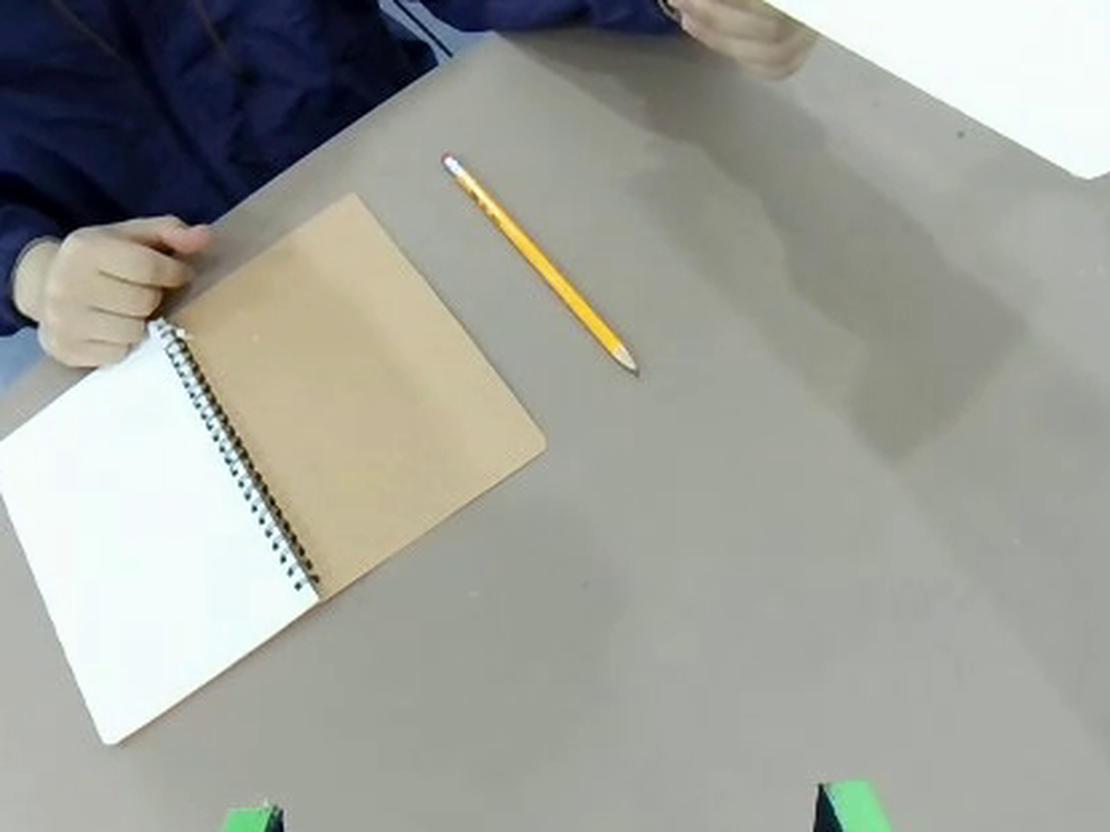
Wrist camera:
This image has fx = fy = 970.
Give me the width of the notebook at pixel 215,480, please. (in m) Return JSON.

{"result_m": 0.278}

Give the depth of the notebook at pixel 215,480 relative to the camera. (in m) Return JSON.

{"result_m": 0.510}

